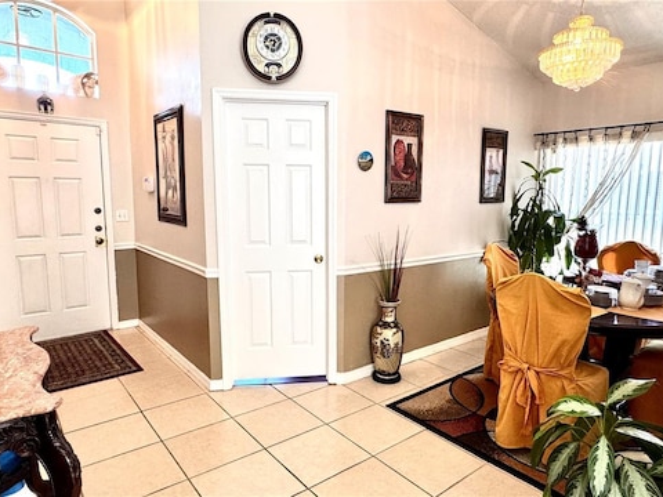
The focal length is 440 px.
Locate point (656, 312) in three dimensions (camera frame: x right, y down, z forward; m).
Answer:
(1.81, 0.36, 2.36)

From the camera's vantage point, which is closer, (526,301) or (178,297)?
(526,301)

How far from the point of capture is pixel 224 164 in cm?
303

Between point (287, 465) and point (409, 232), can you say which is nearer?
point (287, 465)

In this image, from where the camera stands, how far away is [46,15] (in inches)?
159

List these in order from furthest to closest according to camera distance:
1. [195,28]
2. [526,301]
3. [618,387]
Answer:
[195,28], [526,301], [618,387]

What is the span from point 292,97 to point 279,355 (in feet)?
6.11

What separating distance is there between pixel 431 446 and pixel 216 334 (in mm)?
1633

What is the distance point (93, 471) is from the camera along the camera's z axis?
2.30 meters

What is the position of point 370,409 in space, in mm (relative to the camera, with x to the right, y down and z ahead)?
(266, 1073, 2914)

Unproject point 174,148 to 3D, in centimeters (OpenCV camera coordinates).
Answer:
(-119, -76, 341)

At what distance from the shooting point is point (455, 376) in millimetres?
3414

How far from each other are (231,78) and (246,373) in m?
2.09

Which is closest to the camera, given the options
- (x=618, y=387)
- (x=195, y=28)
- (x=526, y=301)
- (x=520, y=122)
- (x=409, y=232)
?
(x=618, y=387)

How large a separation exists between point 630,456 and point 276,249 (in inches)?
93.5

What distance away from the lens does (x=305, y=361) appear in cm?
333

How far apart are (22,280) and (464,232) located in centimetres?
405

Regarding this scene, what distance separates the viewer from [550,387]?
225cm

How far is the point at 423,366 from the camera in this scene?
3.62m

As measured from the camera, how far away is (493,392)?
10.2 ft

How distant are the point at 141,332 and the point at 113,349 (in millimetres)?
498

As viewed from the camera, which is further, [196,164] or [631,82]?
[631,82]

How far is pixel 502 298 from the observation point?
2346mm
